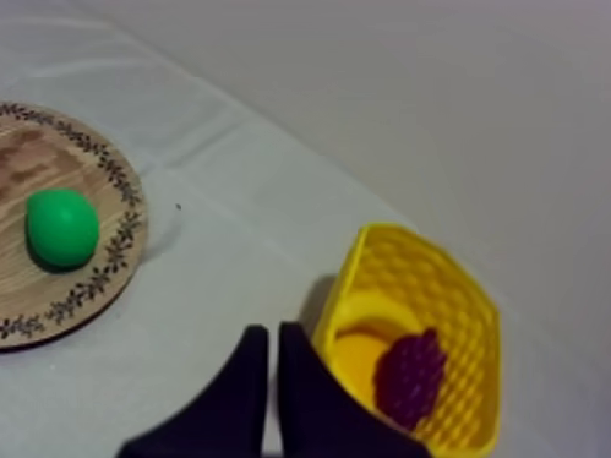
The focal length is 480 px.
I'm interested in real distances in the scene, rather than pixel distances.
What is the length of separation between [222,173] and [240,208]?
0.179 feet

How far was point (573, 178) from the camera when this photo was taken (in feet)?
1.85

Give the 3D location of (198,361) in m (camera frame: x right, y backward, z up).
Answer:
(-0.088, -0.377, -0.110)

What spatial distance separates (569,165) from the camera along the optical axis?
561 mm

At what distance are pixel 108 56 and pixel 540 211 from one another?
2.089 feet

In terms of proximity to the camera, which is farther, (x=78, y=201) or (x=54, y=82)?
(x=54, y=82)

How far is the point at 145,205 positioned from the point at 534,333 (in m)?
0.56

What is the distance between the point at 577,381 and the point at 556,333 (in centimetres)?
8.5

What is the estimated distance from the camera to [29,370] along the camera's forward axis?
298 millimetres

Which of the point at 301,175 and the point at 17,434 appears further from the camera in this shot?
the point at 301,175

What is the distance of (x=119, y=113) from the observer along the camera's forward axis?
20.85 inches

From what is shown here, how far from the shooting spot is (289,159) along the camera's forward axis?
626 mm

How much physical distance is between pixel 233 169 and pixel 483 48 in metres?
0.34

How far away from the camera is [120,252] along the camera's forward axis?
39.5 centimetres

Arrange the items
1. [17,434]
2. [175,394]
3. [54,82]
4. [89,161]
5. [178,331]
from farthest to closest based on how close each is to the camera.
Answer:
[54,82] → [89,161] → [178,331] → [175,394] → [17,434]

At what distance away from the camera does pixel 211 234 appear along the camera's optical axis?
47.7cm

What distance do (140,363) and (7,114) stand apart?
1.020 feet

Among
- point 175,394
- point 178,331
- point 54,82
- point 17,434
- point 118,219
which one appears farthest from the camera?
point 54,82

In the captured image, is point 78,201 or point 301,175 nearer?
point 78,201

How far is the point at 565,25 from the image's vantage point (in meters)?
0.48

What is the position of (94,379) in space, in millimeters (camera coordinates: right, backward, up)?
(-159, -322, -114)

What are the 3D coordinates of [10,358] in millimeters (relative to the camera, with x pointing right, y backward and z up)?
(-219, -295, -96)

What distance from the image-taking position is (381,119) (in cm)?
62.2
